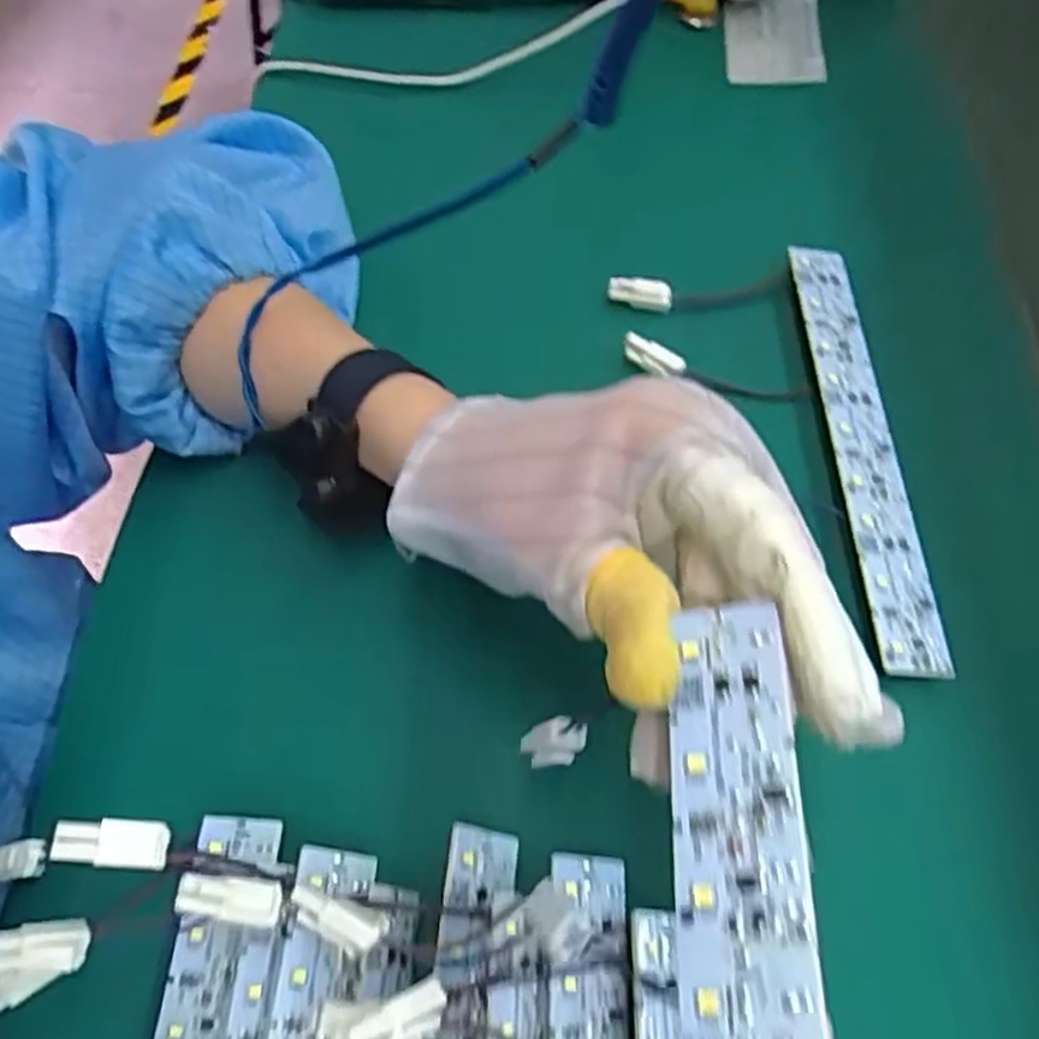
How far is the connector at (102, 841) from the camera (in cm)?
21.3
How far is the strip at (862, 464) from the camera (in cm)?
31.3
